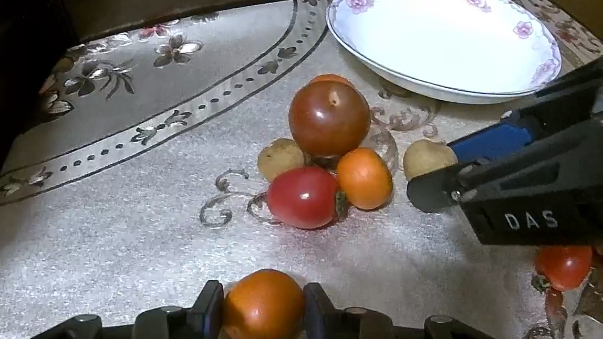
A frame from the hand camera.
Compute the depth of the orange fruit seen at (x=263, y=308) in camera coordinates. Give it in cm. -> Roughly 13.7 centimeters.
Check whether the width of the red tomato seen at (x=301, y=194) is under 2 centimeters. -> No
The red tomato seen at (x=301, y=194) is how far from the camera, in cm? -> 17.6 centimeters, roughly.
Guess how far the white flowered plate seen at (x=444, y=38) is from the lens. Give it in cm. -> Looks like 27.1 centimeters.
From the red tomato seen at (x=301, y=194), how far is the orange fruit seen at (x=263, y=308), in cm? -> It's about 5.9 centimeters.
